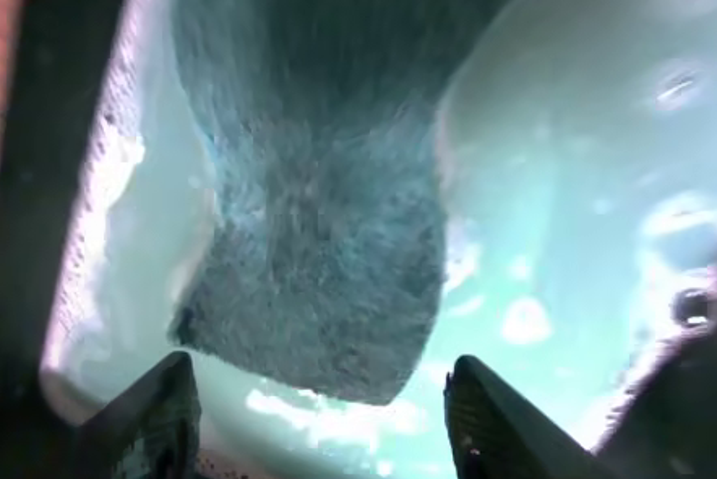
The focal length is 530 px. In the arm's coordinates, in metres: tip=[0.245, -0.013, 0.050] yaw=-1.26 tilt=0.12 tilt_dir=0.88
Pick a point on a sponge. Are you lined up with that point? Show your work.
Sponge: at (310, 211)
Where the gripper would land: (326, 279)
Error right in the image ≈ -0.004 m
Error up in the image ≈ 0.017 m
Image right, in the arm's axes = (cos(yaw), sin(yaw)) = (cos(-1.26), sin(-1.26)) = (0.306, -0.952)
Image up, in the arm's axes = (-sin(yaw), cos(yaw)) = (0.952, 0.306)
Move = error right × image right + error up × image up = -0.004 × (0.306, -0.952) + 0.017 × (0.952, 0.306) = (0.015, 0.009) m
Target = tip + move = (0.245, -0.013) + (0.015, 0.009) = (0.260, -0.004) m
Length of the move = √(0.015² + 0.009²) = 0.017 m
Lined up (within 0.02 m)? 0.017 < 0.02, so yes
